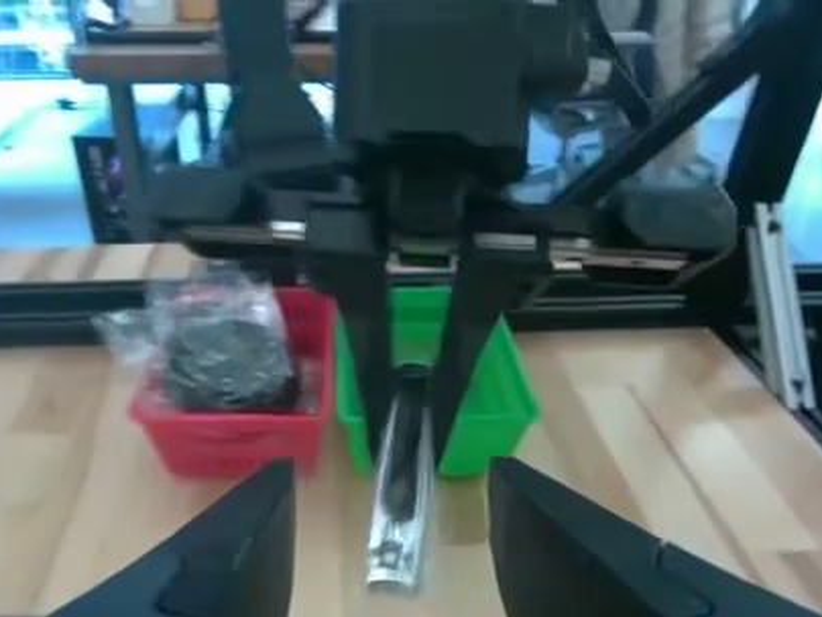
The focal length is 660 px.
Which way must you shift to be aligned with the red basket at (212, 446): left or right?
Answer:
Left
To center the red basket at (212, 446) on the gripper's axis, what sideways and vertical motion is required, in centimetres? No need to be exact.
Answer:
Left 9 centimeters, down 12 centimeters
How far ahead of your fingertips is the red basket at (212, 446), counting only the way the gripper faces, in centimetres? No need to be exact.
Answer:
25 centimeters
